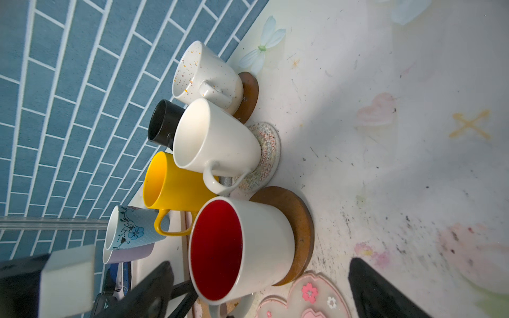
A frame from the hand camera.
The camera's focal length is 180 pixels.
**Question:** Would the hand remain short of the brown disc coaster at [297, 225] following a 200 millimeters forward move along its axis? Answer in JSON.
**Answer:** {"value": false}

**Question:** Where does the brown disc coaster at [297, 225] sit laterally compared with the fingertips, in millimeters? Answer in JSON. Use signs: + is left.
**Answer:** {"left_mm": -45}

